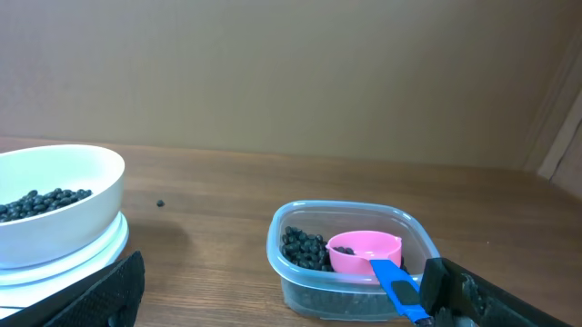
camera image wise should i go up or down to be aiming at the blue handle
down
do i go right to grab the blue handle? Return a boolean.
true
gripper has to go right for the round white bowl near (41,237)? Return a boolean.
false
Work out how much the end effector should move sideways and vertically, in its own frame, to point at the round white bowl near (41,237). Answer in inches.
left 8.3 / down 3.5
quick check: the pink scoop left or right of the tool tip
right
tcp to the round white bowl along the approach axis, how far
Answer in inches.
5.0
